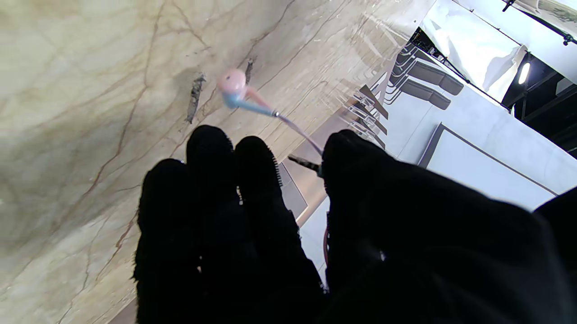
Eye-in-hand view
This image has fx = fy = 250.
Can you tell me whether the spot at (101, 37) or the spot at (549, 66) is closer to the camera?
spot at (101, 37)
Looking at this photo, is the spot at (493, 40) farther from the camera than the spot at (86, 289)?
Yep
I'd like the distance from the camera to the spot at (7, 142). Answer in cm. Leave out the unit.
10.0
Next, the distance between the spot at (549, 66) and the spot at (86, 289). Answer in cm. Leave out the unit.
526.4
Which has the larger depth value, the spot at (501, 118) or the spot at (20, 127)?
spot at (501, 118)
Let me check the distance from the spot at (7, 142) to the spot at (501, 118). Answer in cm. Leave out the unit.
138.2
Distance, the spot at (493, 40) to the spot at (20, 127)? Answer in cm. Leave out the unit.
492.2
